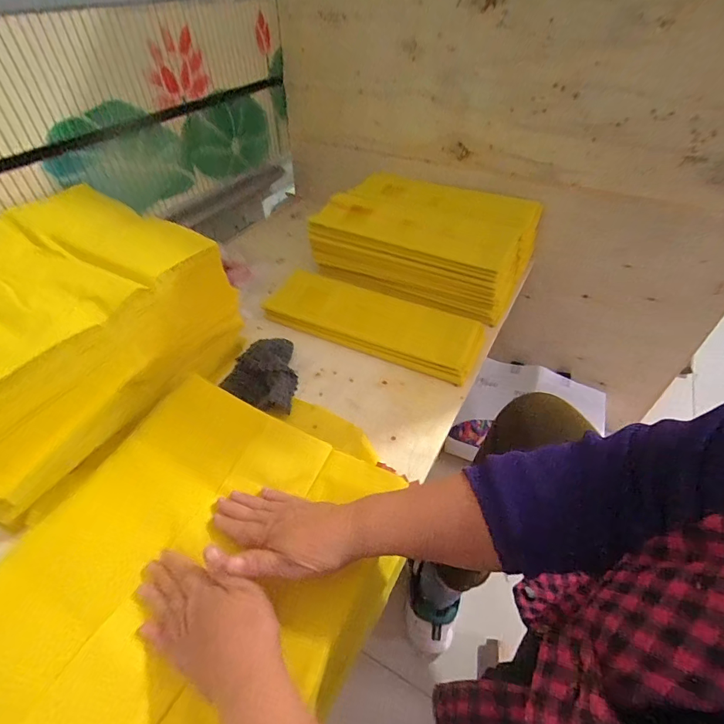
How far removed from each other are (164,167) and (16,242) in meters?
0.341

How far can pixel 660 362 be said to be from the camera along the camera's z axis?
926 millimetres

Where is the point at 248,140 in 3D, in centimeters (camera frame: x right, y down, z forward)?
(-28.7, -56.1, 102.3)

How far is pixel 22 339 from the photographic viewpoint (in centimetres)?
40.3

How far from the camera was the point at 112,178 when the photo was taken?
69.2cm

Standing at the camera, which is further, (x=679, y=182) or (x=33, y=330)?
(x=679, y=182)

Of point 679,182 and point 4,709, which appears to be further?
point 679,182

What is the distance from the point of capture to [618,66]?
69.3 cm

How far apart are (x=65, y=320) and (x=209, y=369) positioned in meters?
0.213

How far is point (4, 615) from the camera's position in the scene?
365 millimetres

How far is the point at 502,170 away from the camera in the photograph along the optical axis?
0.871m

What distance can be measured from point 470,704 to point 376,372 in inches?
16.60

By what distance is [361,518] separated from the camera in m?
0.346

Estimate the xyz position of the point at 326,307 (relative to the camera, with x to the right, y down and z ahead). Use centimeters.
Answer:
(-6.2, -9.5, 70.5)

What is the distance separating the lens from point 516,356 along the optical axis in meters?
1.066

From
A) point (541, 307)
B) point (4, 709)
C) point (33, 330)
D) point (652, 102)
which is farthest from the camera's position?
point (541, 307)

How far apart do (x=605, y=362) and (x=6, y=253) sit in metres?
1.152

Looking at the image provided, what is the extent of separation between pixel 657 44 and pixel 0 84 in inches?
38.37

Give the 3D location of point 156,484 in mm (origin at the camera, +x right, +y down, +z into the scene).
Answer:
(-230, 137, 453)

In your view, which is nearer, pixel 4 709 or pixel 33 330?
pixel 4 709

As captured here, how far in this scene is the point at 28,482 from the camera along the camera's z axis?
0.420 metres

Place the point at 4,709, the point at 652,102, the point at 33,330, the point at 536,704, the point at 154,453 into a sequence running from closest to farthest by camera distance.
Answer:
the point at 536,704, the point at 4,709, the point at 33,330, the point at 154,453, the point at 652,102

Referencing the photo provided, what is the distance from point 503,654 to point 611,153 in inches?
37.04
